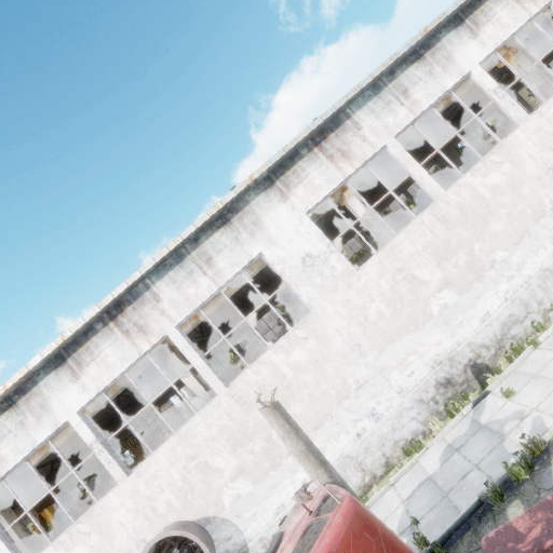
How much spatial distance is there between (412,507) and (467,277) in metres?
7.08

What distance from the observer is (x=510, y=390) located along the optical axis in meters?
8.92

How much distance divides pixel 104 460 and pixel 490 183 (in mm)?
15620

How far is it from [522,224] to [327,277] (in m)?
6.82

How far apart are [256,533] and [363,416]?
16.0 feet

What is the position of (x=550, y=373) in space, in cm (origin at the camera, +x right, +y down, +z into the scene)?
(725, 256, 852)

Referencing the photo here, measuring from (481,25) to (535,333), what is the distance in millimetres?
10998

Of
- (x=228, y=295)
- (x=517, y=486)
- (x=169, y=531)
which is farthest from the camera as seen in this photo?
(x=228, y=295)

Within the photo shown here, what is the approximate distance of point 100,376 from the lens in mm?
11500

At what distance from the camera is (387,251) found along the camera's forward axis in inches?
448

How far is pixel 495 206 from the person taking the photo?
11.3 meters

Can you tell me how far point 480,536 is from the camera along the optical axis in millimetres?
6195

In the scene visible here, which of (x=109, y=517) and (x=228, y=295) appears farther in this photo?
(x=228, y=295)

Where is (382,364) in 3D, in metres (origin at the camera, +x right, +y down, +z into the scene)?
(3.48, 2.87, 10.88)

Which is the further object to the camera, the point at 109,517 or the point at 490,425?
the point at 109,517

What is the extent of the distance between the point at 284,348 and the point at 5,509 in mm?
13379

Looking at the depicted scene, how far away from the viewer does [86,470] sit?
63.7 ft

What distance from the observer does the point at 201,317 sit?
14.5m

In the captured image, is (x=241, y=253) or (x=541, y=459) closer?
(x=541, y=459)

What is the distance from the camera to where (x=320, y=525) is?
5502 millimetres

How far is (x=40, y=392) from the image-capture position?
11568 millimetres

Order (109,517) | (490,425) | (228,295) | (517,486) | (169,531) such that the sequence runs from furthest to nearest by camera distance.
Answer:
(228,295)
(109,517)
(169,531)
(490,425)
(517,486)

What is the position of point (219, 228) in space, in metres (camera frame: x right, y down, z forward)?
(-1.86, -1.59, 11.89)
